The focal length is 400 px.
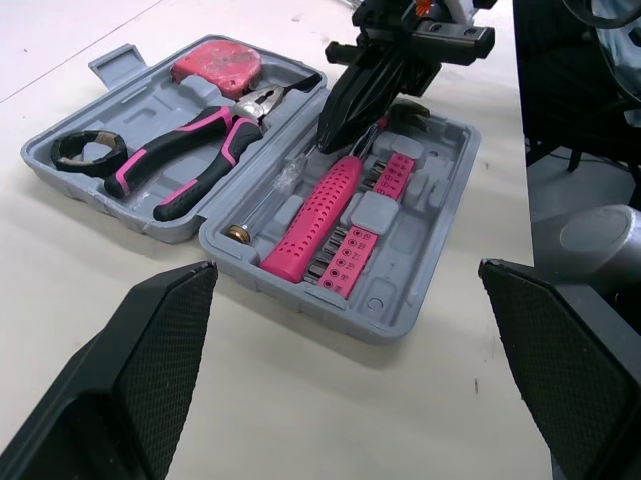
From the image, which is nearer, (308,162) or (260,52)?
(308,162)

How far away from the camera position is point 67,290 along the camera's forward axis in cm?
20.2

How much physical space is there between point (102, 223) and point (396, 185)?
17.9 centimetres

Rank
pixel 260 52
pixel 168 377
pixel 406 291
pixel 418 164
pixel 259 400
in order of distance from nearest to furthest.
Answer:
pixel 168 377 → pixel 259 400 → pixel 406 291 → pixel 418 164 → pixel 260 52

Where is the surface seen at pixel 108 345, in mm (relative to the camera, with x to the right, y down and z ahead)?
(-34, 17, 62)

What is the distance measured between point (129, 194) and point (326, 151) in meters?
0.118

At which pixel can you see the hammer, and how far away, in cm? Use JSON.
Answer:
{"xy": [315, 205], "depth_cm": 22.9}

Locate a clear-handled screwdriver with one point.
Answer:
[276,191]

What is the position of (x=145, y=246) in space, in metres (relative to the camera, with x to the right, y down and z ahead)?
(-0.100, 0.003, 0.222)

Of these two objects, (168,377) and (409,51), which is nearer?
(168,377)

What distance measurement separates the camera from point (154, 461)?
68mm

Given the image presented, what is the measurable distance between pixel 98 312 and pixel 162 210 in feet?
0.200

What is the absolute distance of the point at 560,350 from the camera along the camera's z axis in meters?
0.071

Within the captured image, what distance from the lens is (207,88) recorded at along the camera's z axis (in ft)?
0.972

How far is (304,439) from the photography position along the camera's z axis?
0.169 metres

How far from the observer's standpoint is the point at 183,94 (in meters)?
0.296

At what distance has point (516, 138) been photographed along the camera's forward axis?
33.3cm

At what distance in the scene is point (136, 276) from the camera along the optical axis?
21.1 centimetres

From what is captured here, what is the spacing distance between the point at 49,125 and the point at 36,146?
0.211 ft
